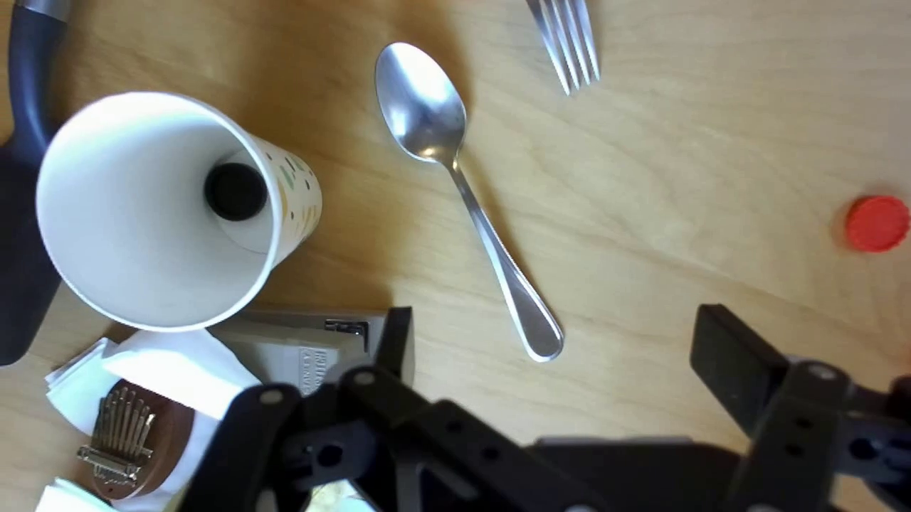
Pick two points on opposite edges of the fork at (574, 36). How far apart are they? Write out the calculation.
Real size: about 2.7 cm
Endpoints: (546, 48), (592, 30)
Size in the image = sqrt((592 - 546)^2 + (48 - 30)^2) = 49 px
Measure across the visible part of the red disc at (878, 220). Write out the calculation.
Real size: about 3.2 cm
Endpoints: (878, 195), (878, 252)
Size in the image = 252 - 195 = 57 px
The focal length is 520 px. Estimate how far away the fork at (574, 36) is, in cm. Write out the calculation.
Distance from the camera = focal length * real size / size in the image = 520 * 2.7 / 49 = 28.7 cm
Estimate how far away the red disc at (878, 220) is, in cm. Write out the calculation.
Distance from the camera = focal length * real size / size in the image = 520 * 3.2 / 57 = 29.2 cm
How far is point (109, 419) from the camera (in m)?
0.290
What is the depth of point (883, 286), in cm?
30.0
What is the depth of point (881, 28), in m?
0.281
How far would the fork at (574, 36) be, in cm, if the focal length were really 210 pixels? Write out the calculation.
Distance from the camera = focal length * real size / size in the image = 210 * 2.7 / 49 = 11.6 cm
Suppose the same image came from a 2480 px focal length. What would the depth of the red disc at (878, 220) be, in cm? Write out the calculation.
Distance from the camera = focal length * real size / size in the image = 2480 * 3.2 / 57 = 139.2 cm
